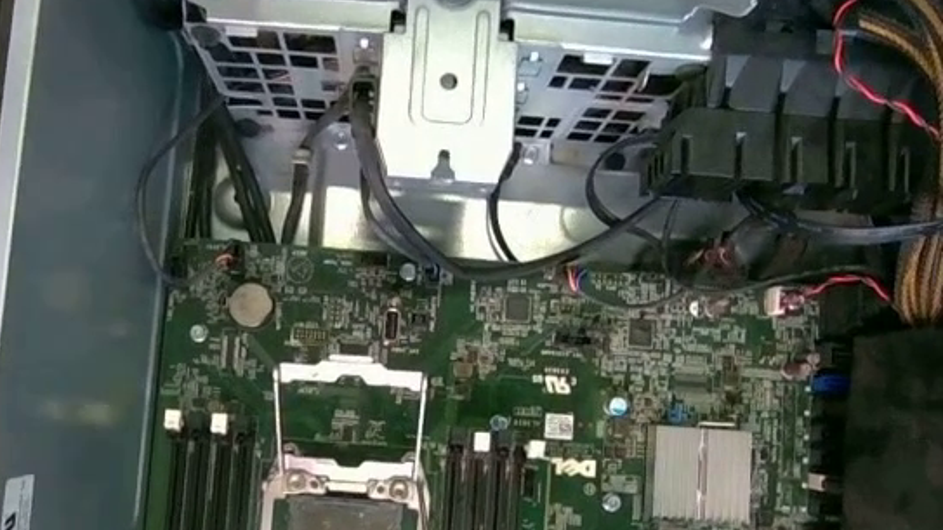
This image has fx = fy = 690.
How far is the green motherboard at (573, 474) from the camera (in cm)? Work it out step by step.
Real size ≈ 30.0 cm
Edge pixels: (149, 476), (804, 474)
Size in the image = √((804 − 149)² + (476 − 474)²) = 655 px
Depth = focal length × real size ÷ size in the image = 690 × 30.0 ÷ 655 = 31.6 cm
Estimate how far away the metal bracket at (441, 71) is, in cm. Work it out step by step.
Real size ≈ 4.7 cm
Edge pixels: (383, 67), (515, 77)
Size in the image = √((515 − 383)² + (77 − 67)²) = 132 px
Depth = focal length × real size ÷ size in the image = 690 × 4.7 ÷ 132 = 24.6 cm
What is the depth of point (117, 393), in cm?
27.4
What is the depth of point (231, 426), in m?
0.30
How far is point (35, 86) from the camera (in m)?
0.19
